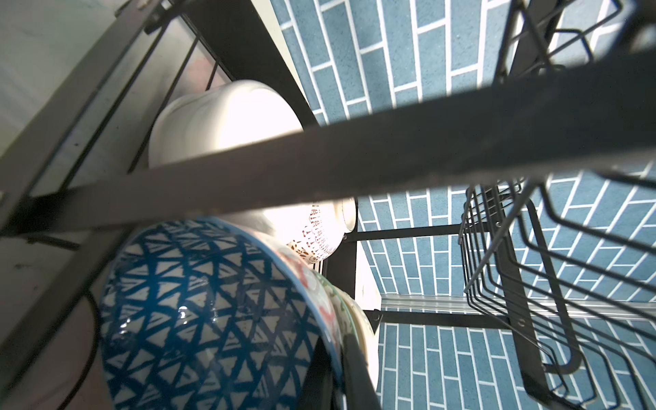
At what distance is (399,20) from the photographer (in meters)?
0.315

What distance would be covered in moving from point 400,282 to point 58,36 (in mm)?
783

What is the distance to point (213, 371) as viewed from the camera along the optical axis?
0.130 metres

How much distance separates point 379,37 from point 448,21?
0.292ft

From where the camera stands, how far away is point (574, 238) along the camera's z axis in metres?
0.494

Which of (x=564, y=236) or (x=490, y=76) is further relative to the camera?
(x=564, y=236)

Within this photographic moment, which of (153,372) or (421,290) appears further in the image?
(421,290)

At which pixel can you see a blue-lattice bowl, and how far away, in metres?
(213, 312), 0.135 metres

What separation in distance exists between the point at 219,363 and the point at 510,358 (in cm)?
77.8

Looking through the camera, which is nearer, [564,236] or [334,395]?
[334,395]

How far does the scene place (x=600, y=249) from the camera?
49.8cm

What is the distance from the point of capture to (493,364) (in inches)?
24.46

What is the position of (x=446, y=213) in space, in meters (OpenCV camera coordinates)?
(0.253, -0.002, 0.520)

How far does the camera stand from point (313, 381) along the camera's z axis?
70 mm

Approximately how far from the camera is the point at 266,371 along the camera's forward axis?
0.131 metres

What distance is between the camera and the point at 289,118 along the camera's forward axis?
0.539 ft

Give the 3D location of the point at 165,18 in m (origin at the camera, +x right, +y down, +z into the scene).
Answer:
(-0.073, -0.079, 0.100)
